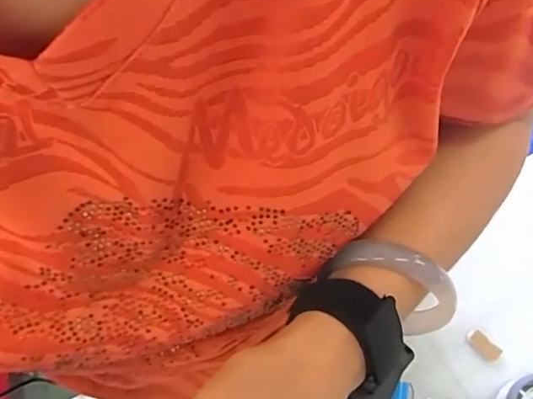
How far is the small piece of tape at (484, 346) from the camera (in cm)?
46.6
